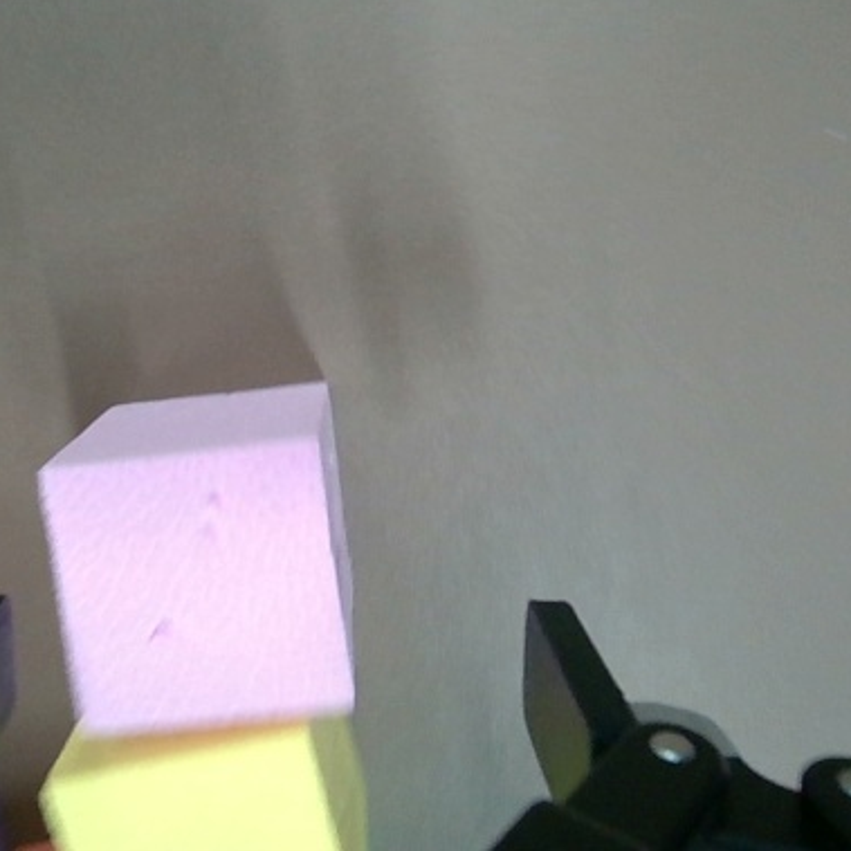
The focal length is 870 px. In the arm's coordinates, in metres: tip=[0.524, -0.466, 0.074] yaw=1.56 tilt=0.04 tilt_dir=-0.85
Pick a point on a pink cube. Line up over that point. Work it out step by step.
Pink cube: pixel (200, 551)
Where the gripper would land: (269, 648)
Gap right in the image ~ -0.012 m
Gap up in the image ~ 0.019 m
Image right, in the arm's axes = (cos(yaw), sin(yaw)) = (cos(1.56), sin(1.56)) = (0.011, 1.000)
Image up, in the arm's axes = (-sin(yaw), cos(yaw)) = (-1.000, 0.011)
Move = gap right * image right + gap up * image up = -0.012 * (0.011, 1.000) + 0.019 * (-1.000, 0.011) = (-0.019, -0.012) m
New position = tip + move = (0.524, -0.466) + (-0.019, -0.012) = (0.505, -0.478) m
Distance to move = sqrt((-0.019)**2 + (-0.012)**2) = 0.022 m
Already lined up (within 0.02 m)? 0.022 >= 0.02, so no
